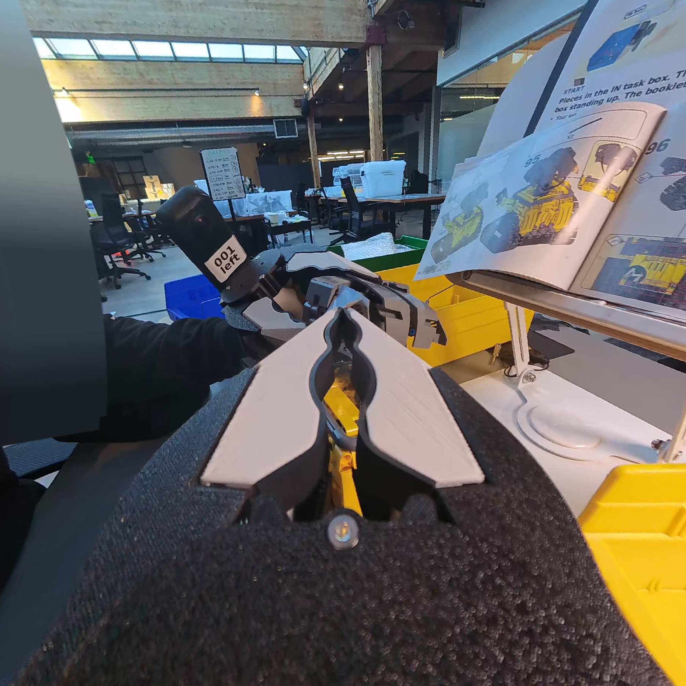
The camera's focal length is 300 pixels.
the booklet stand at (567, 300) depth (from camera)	21.5 centimeters
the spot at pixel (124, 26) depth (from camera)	349.0 centimeters
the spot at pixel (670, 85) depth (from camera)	19.2 centimeters
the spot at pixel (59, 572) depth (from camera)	24.1 centimeters
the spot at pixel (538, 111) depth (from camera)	26.9 centimeters
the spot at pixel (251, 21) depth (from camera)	380.8 centimeters
